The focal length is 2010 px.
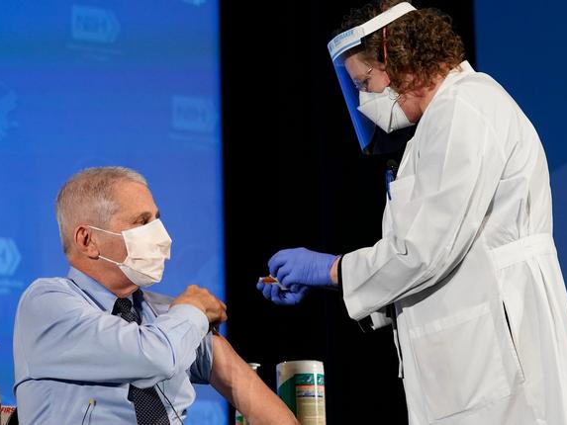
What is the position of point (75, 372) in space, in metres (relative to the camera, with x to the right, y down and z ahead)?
(-0.43, 0.33, 4.18)

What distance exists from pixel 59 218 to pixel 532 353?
1.31 m

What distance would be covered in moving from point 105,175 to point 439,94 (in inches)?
35.9

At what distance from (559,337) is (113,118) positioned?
102 inches

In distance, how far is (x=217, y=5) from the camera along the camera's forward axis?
7.06 metres

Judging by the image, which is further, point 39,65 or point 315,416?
point 39,65

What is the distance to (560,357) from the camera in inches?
163

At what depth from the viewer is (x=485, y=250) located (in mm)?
4205

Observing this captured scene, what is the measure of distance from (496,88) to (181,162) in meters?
2.39

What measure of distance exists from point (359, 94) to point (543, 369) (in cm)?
109

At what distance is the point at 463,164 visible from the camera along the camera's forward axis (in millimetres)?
4139

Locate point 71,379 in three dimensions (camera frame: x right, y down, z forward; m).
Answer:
(-0.45, 0.35, 4.22)

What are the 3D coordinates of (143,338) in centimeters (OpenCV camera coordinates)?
(-29, 26, 417)

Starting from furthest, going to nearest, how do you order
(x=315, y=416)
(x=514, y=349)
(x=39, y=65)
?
1. (x=39, y=65)
2. (x=315, y=416)
3. (x=514, y=349)

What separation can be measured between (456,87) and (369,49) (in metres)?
0.42

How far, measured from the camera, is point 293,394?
206 inches

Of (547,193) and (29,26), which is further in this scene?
(29,26)

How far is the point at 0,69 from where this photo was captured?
6.05 m

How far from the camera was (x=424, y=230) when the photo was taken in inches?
164

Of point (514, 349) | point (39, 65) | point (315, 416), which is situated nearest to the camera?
point (514, 349)

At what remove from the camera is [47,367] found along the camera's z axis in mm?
4252

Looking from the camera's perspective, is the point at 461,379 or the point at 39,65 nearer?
the point at 461,379

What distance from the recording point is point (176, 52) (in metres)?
6.83
